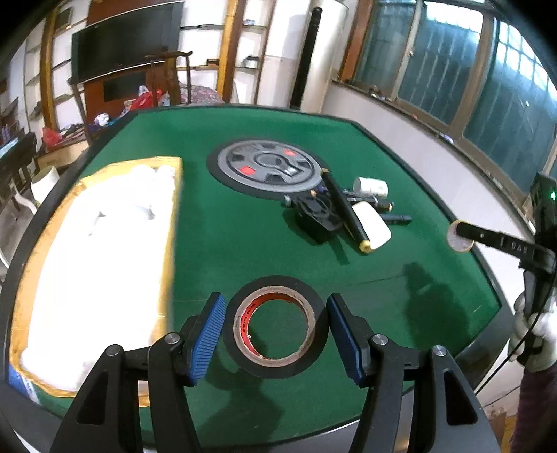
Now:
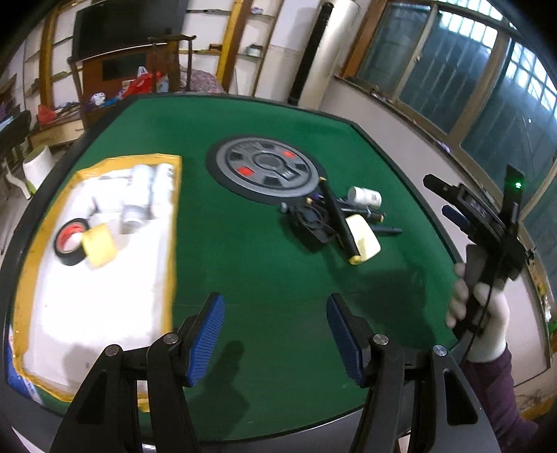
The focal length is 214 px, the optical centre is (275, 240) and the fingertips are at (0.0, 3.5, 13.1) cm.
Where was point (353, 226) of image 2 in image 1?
[361, 213]
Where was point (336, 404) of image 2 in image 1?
[350, 406]
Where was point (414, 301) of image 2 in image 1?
[434, 288]
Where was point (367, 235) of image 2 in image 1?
[375, 221]
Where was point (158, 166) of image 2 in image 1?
[159, 168]
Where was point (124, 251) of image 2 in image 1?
[125, 249]
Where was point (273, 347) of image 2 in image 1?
[281, 342]
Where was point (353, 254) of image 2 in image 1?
[362, 239]
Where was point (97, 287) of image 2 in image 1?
[98, 285]
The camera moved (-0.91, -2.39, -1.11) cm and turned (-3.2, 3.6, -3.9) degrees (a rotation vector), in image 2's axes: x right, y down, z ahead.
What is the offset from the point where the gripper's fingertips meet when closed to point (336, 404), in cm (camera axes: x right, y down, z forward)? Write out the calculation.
Same point in image 1: (350, 406)
Lens distortion: too large to triangulate
Estimated depth ≈ 16.2 cm
Right of the camera ≈ 6.2 cm
Down from the camera ≈ 16.5 cm
Offset = (right, down, depth) − fingertips = (6.2, 16.5, 16.2) − (0.0, 3.5, 13.1) = (6.2, 13.0, 3.1) cm
Between the fingers? no
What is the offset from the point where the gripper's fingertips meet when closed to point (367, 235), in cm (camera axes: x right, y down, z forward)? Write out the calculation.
Same point in image 1: (375, 221)
Lens distortion: small
Corrected for the turn = (375, 221) rotated by (3.2, -3.6, 3.9) degrees = (361, 216)
Parallax in y = 216 − 235 = -19 px
Pixels from centre = 216 − 240 = -24 px
Depth = (focal length × move down − pixels from centre × move ahead) ÷ parallax = (214 × (-2.39) − (-24) × (-1.11)) ÷ (-19) = (-511.46 − 26.64) ÷ (-19) = -538.1 ÷ (-19) = 28.3 cm
Right of the camera ≈ 13.0 cm
Down from the camera ≈ -0.7 cm
Offset = (right, down, depth) − fingertips = (13.0, -0.7, 28.3) − (0.0, 3.5, 13.1) = (13.0, -4.2, 15.2) cm
Between the fingers? no
